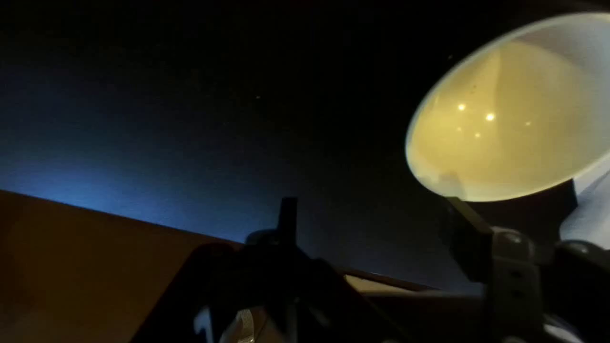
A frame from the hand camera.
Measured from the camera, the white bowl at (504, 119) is ten inches away.
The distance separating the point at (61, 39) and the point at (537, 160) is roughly thirteen inches.
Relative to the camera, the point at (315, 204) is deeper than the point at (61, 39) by five inches.
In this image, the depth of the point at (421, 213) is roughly thirteen inches.
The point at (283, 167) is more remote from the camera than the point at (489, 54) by three inches.
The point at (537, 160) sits nine inches from the camera.
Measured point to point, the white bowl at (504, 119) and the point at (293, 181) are seven inches apart.
